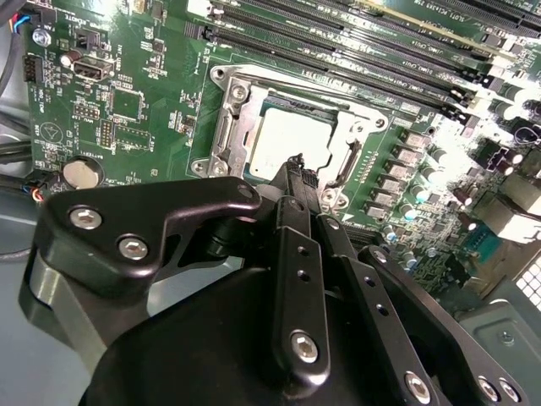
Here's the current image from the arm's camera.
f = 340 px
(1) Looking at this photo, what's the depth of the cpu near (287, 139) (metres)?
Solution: 0.187
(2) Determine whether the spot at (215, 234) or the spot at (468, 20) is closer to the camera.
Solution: spot at (215, 234)
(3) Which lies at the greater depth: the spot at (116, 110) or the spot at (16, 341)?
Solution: spot at (116, 110)
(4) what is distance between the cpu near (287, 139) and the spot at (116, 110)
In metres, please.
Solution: 0.096
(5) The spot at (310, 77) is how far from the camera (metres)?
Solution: 0.176
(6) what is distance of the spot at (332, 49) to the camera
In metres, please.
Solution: 0.169
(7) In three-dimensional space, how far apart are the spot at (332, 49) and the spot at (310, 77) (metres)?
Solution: 0.017
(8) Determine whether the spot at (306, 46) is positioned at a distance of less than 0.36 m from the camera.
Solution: Yes
